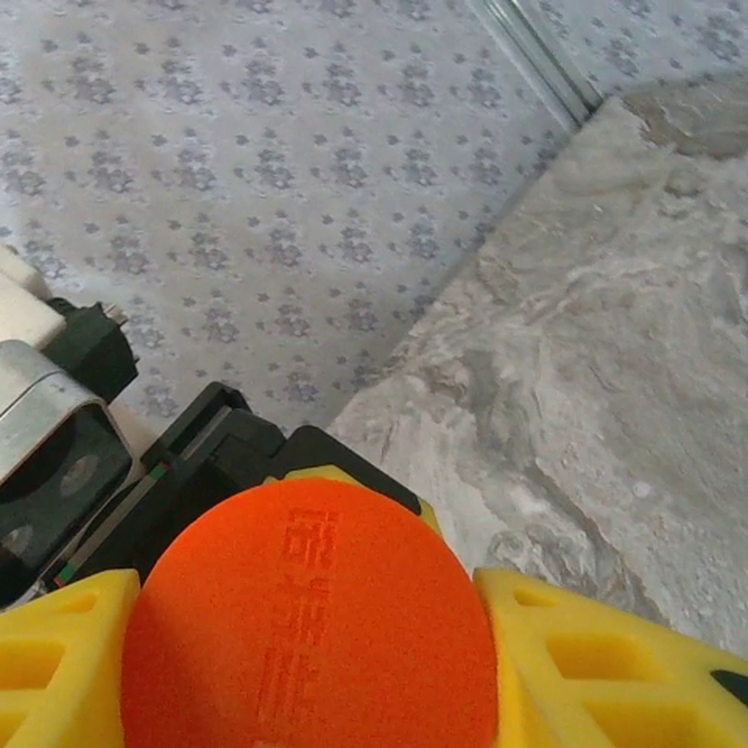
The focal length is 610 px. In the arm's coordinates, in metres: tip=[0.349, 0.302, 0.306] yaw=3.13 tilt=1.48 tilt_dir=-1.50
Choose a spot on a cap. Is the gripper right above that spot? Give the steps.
Cap: pixel (312, 622)
Spot straight below the gripper: (305, 605)
Gap right in the image ≈ 0.007 m
Gap up in the image ≈ -0.010 m
Image right, in the arm's axes = (cos(yaw), sin(yaw)) = (cos(3.13), sin(3.13)) = (-1.000, 0.012)
Image up, in the arm's axes = (-sin(yaw), cos(yaw)) = (-0.012, -1.000)
Move = gap right × image right + gap up × image up = 0.007 × (-1.000, 0.012) + (-0.010) × (-0.012, -1.000) = (-0.007, 0.010) m
Goal = tip + move = (0.349, 0.302) + (-0.007, 0.010) = (0.342, 0.312) m
Length of the move = √((-0.007)² + 0.010²) = 0.012 m
Lined up (within 0.02 m)? 0.012 < 0.02, so yes
